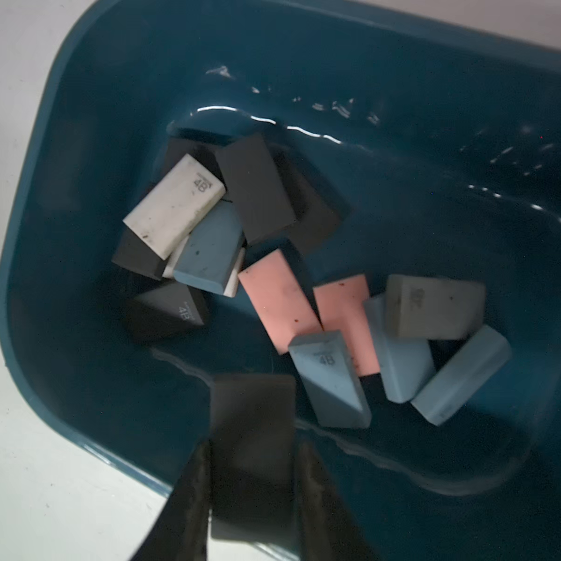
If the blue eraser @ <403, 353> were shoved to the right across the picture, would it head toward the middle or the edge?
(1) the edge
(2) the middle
1
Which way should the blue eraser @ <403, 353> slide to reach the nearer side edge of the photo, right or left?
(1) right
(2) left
1
